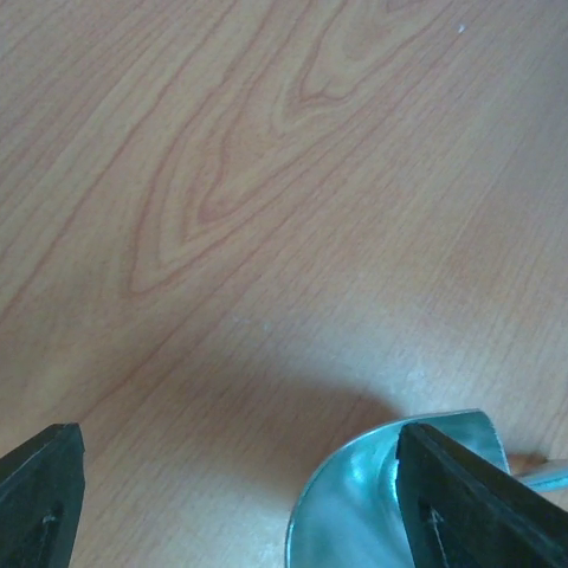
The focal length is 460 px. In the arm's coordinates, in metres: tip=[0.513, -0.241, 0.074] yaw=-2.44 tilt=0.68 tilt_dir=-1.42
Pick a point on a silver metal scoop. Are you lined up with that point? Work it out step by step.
Silver metal scoop: pixel (346, 523)
Spot straight below the gripper: (171, 416)
Error right in the image ≈ 0.056 m
Error up in the image ≈ -0.036 m
Image right, in the arm's axes = (cos(yaw), sin(yaw)) = (cos(-2.44), sin(-2.44)) = (-0.764, -0.645)
Image up, in the arm's axes = (-sin(yaw), cos(yaw)) = (0.645, -0.764)
Move = error right * image right + error up * image up = 0.056 * (-0.764, -0.645) + (-0.036) * (0.645, -0.764) = (-0.066, -0.009) m
New position = tip + move = (0.513, -0.241) + (-0.066, -0.009) = (0.447, -0.250) m
Distance to move = sqrt((-0.066)^2 + (-0.009)^2) = 0.067 m
Lined up (within 0.02 m)? 0.067 >= 0.02, so no
